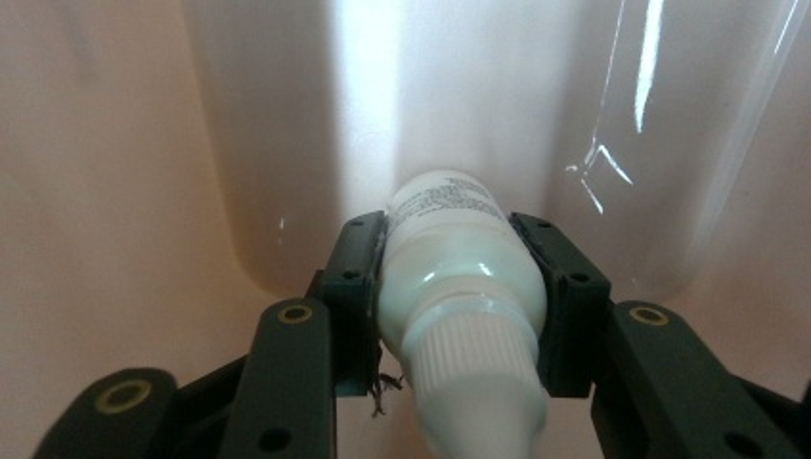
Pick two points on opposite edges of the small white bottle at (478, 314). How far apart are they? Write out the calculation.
Physical size ≈ 3.1 cm
Endpoints: (377, 316), (544, 313)
Size in the image = sqrt((544 - 377)^2 + (316 - 313)^2) = 167 px
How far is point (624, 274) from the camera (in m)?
0.129
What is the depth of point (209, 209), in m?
0.126
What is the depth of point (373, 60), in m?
0.103
